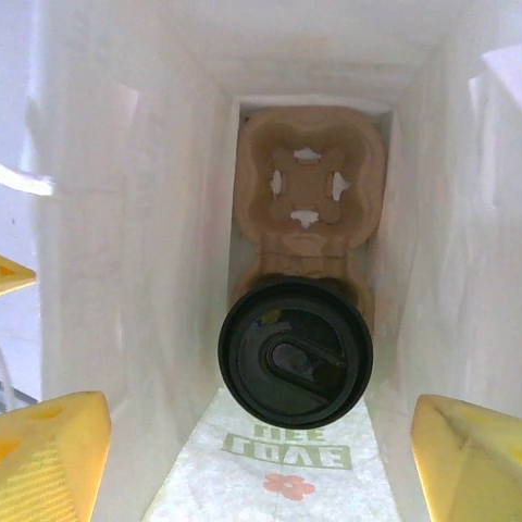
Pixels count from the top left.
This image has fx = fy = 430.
Suppose a sound pulse were emitted from the camera. Which would it hit later, the brown pulp cup carrier at [309, 186] or the takeout coffee at [295, 351]?

the brown pulp cup carrier

Judging sizes from this photo as if everything were the same distance away, would you overestimate or underestimate the size of the brown pulp cup carrier at [309, 186] relative to the takeout coffee at [295, 351]?

underestimate

